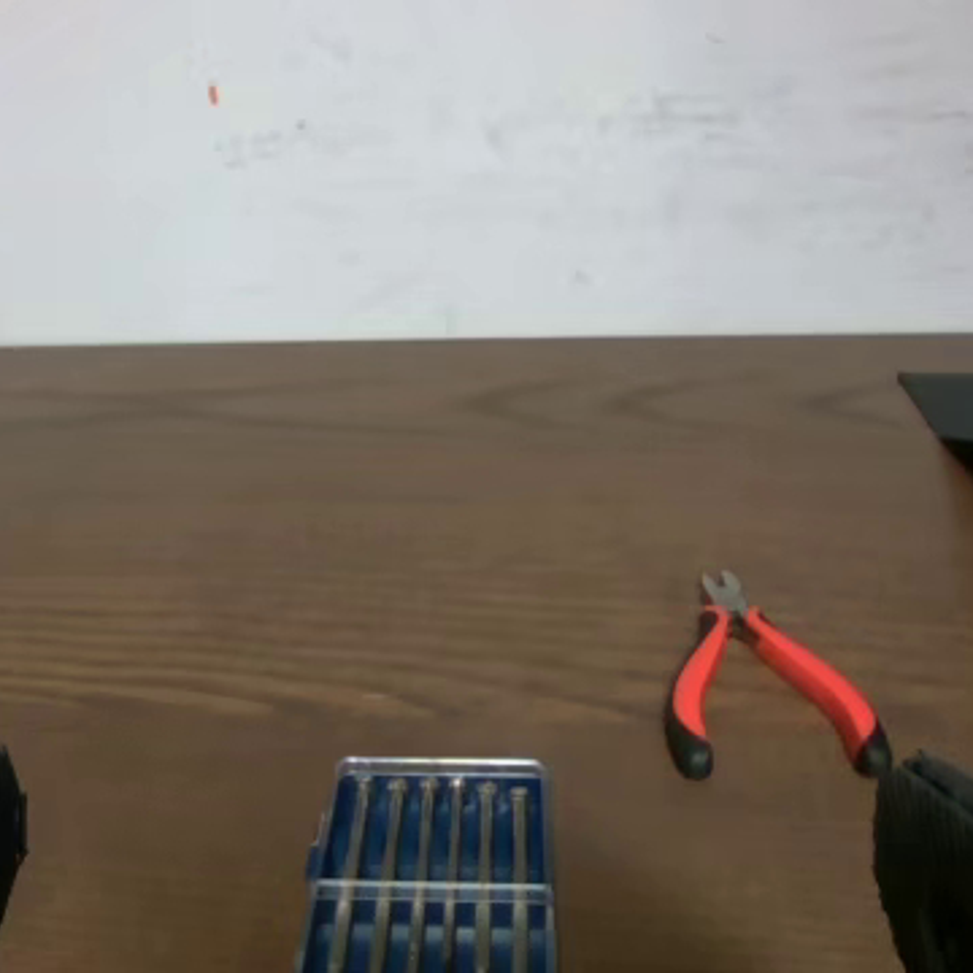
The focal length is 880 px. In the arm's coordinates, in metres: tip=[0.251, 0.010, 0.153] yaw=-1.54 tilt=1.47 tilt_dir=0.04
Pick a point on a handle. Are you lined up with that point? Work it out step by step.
Handle: at (682, 714)
Where the gripper would land if lowered vertically: below the image
Offset right in the image ≈ 0.073 m
Offset up in the image ≈ 0.154 m
Image right, in the arm's axes = (cos(yaw), sin(yaw)) = (cos(-1.54), sin(-1.54)) = (0.031, -1.000)
Image up, in the arm's axes = (-sin(yaw), cos(yaw)) = (1.000, 0.031)
Move = offset right × image right + offset up × image up = 0.073 × (0.031, -1.000) + 0.154 × (1.000, 0.031) = (0.156, -0.068) m
Target = tip + move = (0.251, 0.010) + (0.156, -0.068) = (0.407, -0.058) m
Distance to move = √(0.156² + (-0.068)²) = 0.170 m
Lined up (within 0.02 m)? 0.170 ≥ 0.02, so no
